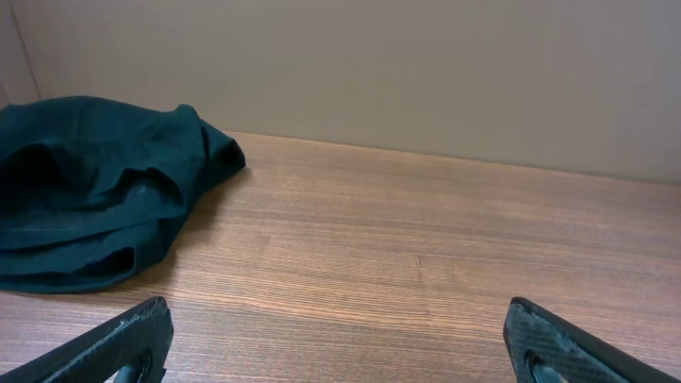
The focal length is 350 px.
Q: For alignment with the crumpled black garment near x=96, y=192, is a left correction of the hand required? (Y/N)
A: Y
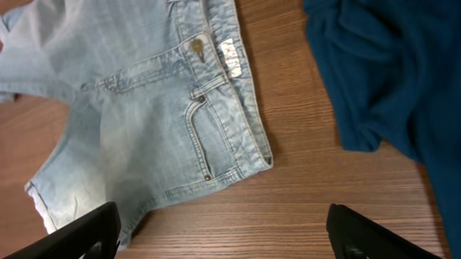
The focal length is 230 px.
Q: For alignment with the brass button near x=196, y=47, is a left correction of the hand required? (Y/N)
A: Y
